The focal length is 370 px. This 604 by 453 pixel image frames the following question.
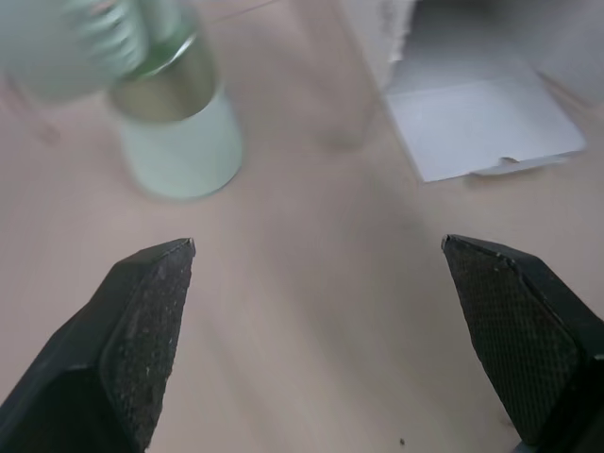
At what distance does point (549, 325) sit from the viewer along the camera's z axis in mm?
62

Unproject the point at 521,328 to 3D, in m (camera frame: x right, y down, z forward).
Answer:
(0.041, 0.020, 0.069)

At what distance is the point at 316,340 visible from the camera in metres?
0.21

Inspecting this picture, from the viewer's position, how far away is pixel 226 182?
9.77 inches

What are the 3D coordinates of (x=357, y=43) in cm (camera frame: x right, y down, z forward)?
(4.8, -15.6, 32.0)

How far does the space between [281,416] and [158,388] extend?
0.13 metres

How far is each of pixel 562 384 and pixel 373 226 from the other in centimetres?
18.2

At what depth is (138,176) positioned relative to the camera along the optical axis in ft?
0.78

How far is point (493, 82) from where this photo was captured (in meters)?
0.31

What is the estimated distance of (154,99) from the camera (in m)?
0.18

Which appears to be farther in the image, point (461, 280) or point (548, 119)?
point (548, 119)

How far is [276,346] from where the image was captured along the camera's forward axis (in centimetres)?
20.5

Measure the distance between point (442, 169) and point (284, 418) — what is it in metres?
0.19

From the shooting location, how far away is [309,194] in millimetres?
249

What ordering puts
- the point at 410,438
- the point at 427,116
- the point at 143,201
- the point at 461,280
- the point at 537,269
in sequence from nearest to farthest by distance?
the point at 537,269, the point at 461,280, the point at 410,438, the point at 143,201, the point at 427,116

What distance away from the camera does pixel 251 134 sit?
268 millimetres

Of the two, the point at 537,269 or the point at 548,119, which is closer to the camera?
the point at 537,269

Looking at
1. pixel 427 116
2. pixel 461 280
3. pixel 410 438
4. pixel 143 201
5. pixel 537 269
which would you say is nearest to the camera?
pixel 537 269

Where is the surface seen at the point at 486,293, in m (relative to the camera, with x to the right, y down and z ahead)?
(0.041, 0.015, 0.081)

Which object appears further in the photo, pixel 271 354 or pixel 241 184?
pixel 241 184

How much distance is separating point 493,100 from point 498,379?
28.6 cm

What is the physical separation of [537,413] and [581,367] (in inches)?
0.59

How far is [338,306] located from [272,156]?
114mm
